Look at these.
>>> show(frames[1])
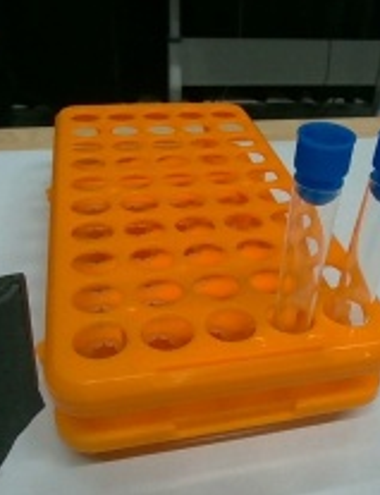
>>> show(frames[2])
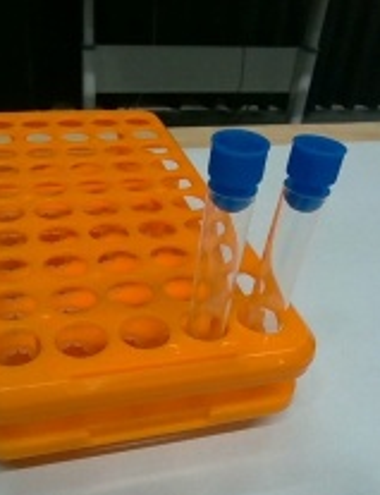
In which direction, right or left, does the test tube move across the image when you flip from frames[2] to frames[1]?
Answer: right
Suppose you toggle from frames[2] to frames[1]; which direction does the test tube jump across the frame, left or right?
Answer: right
